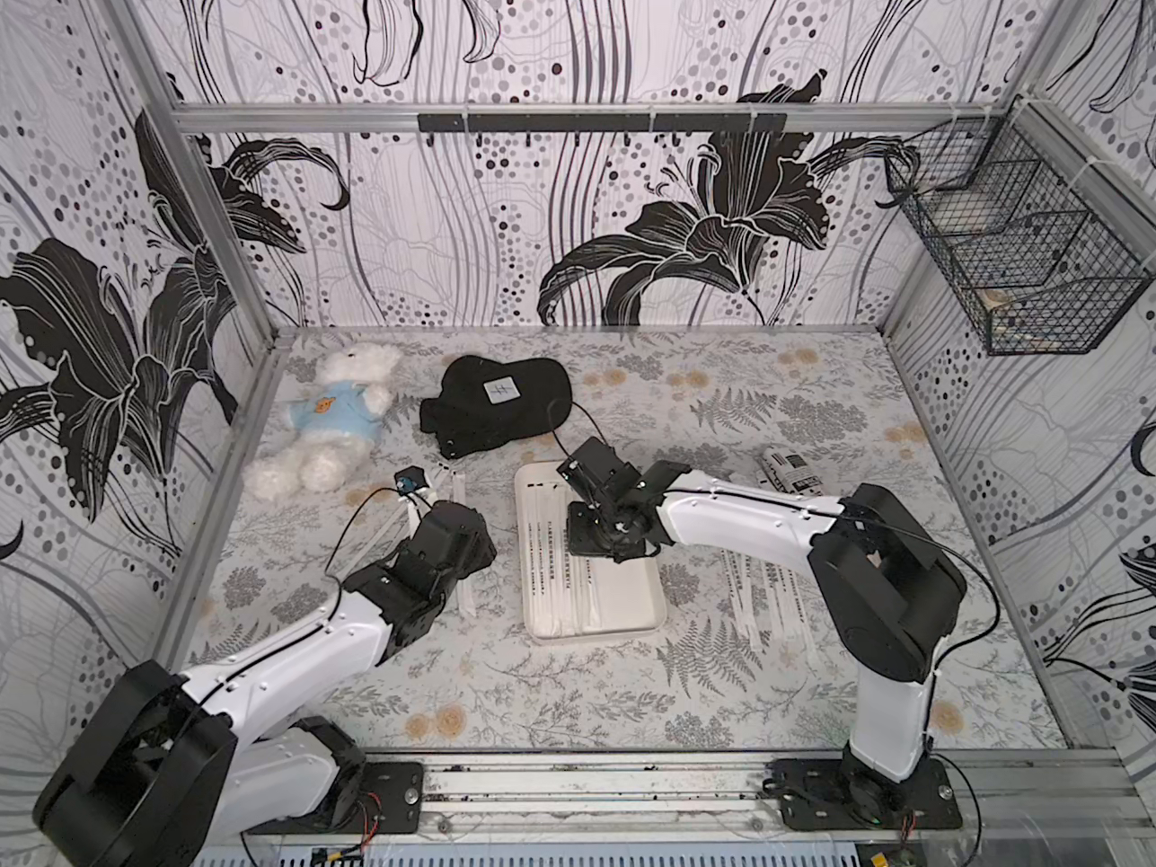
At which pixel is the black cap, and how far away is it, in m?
(480, 403), 1.087 m
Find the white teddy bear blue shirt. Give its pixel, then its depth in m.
(331, 440), 1.002 m
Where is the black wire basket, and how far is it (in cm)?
(1019, 230), 90.6 cm
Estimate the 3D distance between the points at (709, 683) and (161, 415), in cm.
83.9
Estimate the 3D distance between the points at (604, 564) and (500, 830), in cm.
34.2
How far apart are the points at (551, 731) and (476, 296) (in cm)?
73.8
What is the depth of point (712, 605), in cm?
90.4
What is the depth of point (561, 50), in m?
0.890
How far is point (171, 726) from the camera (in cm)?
45.8
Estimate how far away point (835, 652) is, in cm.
85.8
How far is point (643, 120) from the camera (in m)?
0.926
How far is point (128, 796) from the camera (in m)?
0.431
